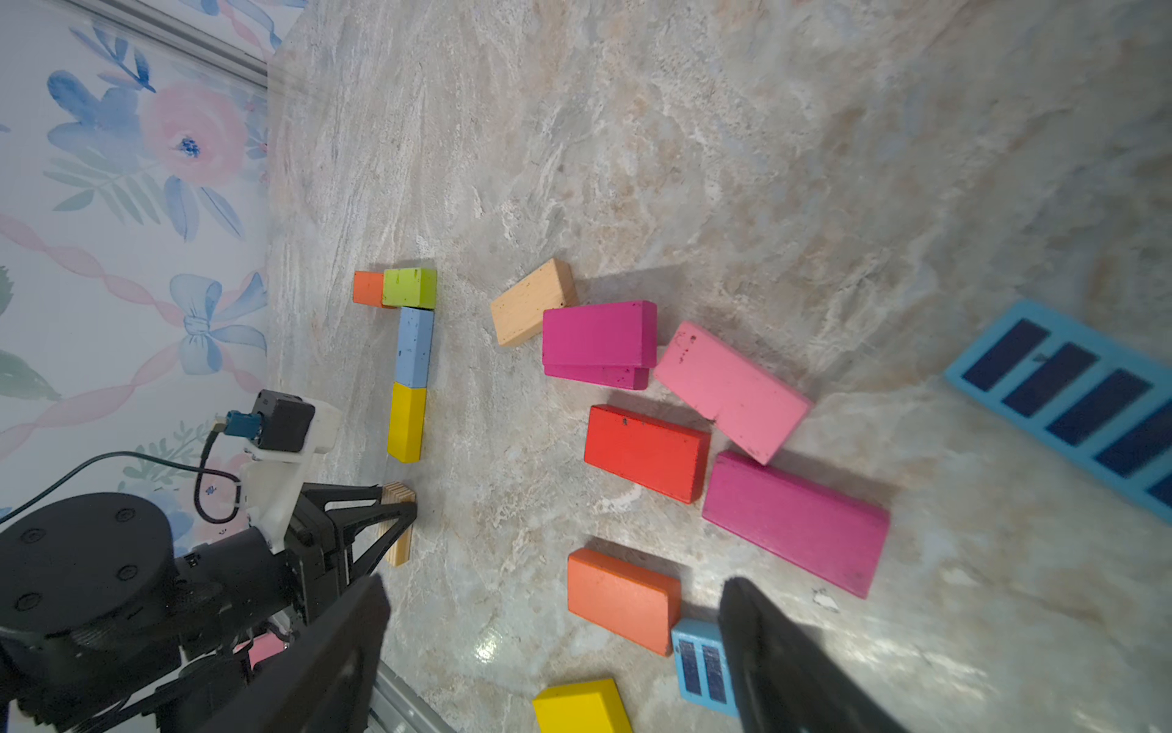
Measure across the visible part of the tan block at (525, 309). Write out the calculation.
Physical size ≈ 6.2 cm
Edges: (496, 331), (572, 275)
Size in the image = √((572 − 496)² + (331 − 275)²) = 94 px
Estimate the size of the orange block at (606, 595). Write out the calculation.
Physical size ≈ 6.1 cm
Edges: (567, 582), (678, 620)
Size in the image = √((678 − 567)² + (620 − 582)²) = 117 px
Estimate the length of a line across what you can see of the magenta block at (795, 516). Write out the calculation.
Physical size ≈ 3.0 cm
Edges: (780, 557), (809, 481)
Size in the image = √((809 − 780)² + (557 − 481)²) = 81 px
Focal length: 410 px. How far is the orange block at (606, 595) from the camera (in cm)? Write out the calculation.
Distance from the camera = focal length × physical size / size in the image = 410 × 6.1 / 117 = 21.4 cm
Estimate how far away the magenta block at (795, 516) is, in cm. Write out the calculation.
Distance from the camera = focal length × physical size / size in the image = 410 × 3.0 / 81 = 15.2 cm
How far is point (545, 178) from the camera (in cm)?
26.4
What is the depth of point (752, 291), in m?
0.183
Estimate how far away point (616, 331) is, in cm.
19.4
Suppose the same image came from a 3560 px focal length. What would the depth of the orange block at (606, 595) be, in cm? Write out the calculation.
Distance from the camera = focal length × physical size / size in the image = 3560 × 6.1 / 117 = 185.6 cm
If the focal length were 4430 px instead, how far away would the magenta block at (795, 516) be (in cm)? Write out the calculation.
Distance from the camera = focal length × physical size / size in the image = 4430 × 3.0 / 81 = 164.1 cm
